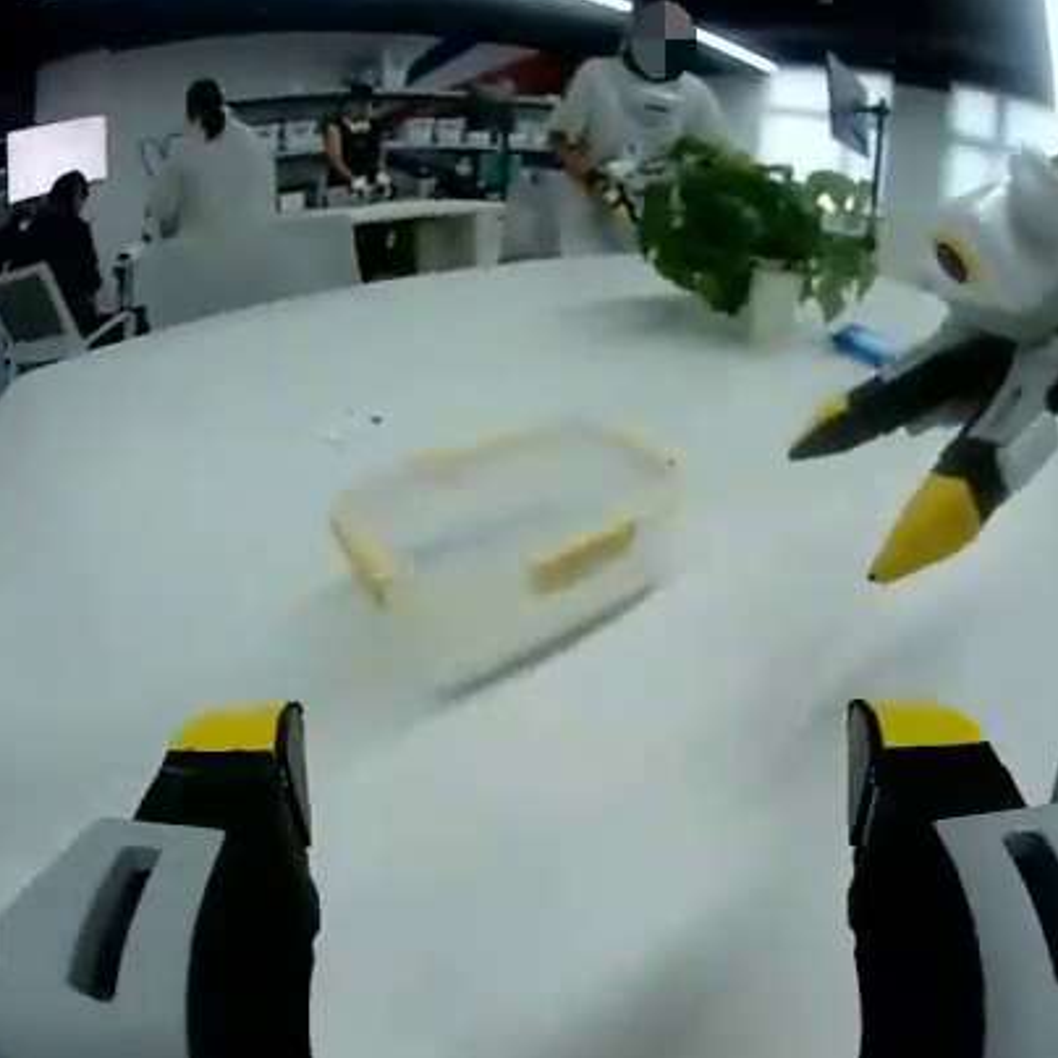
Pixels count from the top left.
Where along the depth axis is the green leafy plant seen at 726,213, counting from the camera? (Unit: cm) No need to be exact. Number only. 68
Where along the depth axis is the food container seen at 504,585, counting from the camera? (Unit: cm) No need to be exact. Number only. 24
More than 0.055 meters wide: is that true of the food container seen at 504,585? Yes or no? yes
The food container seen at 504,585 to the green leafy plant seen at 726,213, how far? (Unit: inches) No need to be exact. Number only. 24
